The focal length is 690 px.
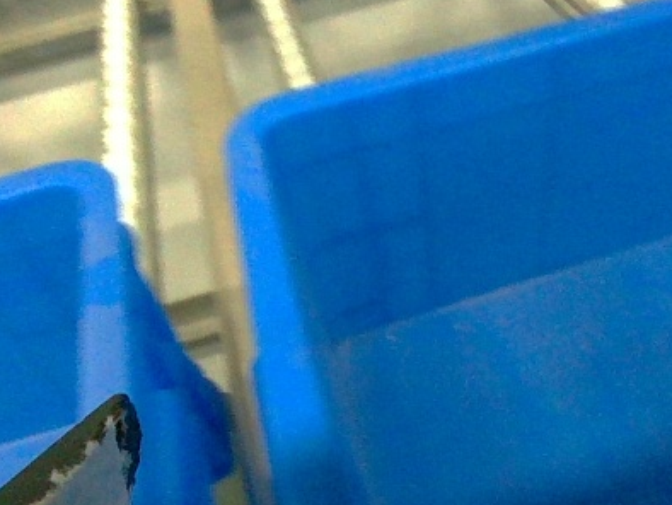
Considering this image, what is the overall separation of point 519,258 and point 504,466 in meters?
0.113

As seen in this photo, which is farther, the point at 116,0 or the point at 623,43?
the point at 116,0

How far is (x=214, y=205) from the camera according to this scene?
18.86 inches

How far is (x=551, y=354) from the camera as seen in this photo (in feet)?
1.206

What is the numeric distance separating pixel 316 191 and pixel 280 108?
0.143ft

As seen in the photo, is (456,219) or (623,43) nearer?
(623,43)

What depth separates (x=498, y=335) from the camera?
0.378m

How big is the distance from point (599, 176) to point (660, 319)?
0.301 feet

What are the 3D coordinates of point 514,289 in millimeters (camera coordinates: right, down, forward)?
(103, 21, 394)

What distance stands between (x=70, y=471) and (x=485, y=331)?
1.046ft

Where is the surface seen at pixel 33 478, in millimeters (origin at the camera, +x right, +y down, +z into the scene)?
(-35, 26, 81)

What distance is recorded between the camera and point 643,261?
1.295 ft

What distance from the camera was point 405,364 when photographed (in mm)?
375

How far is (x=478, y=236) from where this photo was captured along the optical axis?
0.356 meters

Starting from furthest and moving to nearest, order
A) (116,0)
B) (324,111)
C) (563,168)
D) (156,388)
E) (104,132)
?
1. (116,0)
2. (104,132)
3. (563,168)
4. (324,111)
5. (156,388)

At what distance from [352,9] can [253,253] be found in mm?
754

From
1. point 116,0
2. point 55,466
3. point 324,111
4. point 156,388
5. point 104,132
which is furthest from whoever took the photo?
point 116,0

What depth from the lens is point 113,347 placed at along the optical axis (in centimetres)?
21.2

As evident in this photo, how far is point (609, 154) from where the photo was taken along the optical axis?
0.335 m

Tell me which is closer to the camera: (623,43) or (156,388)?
(156,388)

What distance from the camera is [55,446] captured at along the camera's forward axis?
0.287 feet

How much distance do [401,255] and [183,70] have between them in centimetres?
39.2

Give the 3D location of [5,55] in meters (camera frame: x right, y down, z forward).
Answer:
(-0.401, -0.240, 0.864)
